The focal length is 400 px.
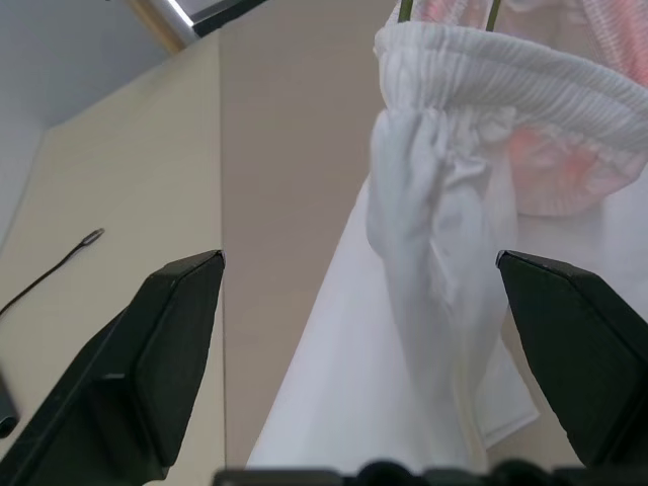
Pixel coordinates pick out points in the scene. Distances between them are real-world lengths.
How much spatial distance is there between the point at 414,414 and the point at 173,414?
0.102 metres

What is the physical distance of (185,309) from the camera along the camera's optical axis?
3.02 inches

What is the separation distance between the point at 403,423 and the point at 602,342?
0.318 ft

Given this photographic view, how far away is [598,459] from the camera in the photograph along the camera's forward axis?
0.221 ft

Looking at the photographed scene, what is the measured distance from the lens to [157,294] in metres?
0.073

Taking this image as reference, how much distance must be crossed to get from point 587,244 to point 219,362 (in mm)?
260

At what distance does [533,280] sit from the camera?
3.57 inches

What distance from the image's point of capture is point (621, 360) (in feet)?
0.209

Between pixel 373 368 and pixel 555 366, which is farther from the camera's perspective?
pixel 373 368

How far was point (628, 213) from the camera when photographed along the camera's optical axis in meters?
0.221

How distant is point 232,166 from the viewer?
0.447m

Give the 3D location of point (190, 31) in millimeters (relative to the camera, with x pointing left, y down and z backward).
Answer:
(234, -375, -703)

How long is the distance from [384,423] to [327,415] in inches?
1.20

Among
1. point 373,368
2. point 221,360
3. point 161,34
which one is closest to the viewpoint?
point 373,368

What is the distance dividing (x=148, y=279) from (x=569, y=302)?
8.1 centimetres

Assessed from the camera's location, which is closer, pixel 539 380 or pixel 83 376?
pixel 83 376

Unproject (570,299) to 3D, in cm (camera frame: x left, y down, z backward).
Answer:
(-4.7, 1.1, -7.6)

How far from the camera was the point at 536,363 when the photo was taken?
0.089 m

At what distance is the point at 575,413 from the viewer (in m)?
0.075

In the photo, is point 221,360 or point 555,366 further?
point 221,360

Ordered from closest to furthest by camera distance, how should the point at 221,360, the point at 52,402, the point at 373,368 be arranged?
the point at 52,402 < the point at 373,368 < the point at 221,360

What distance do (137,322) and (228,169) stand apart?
399 millimetres

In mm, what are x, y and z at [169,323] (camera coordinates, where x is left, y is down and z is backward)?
(27, 14, -69)
